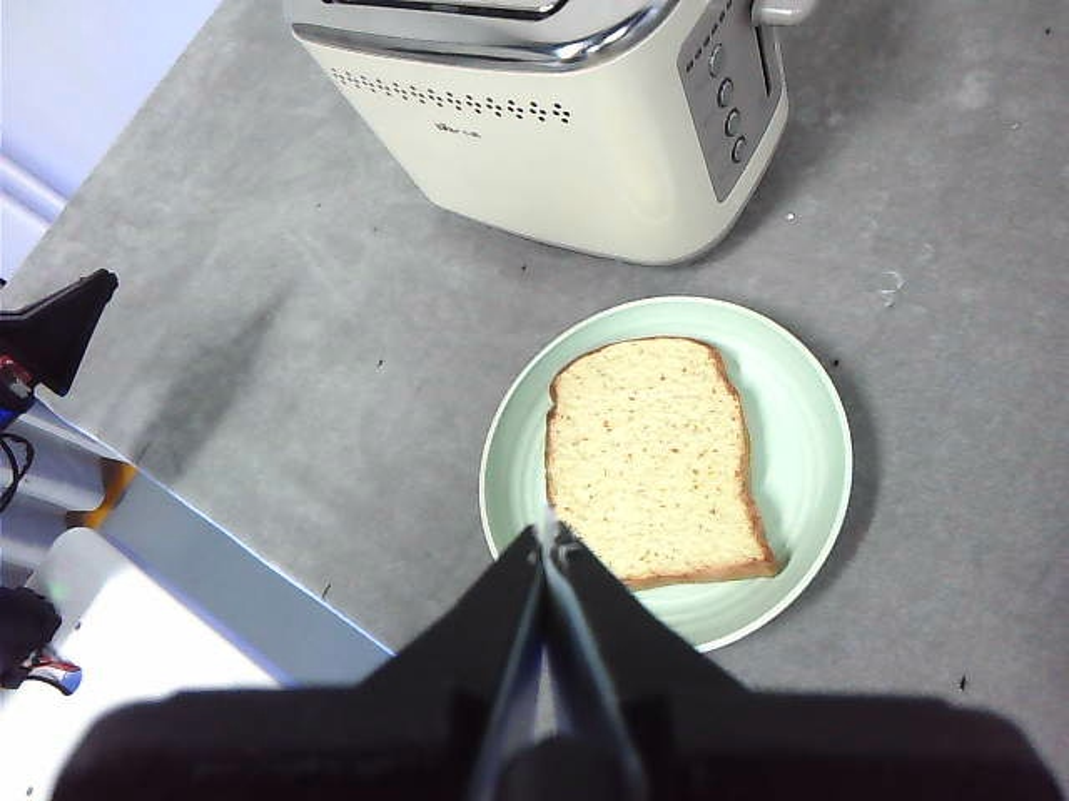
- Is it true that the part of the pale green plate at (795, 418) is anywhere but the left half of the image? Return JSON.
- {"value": "yes"}
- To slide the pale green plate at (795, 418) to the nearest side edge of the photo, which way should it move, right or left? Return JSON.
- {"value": "right"}
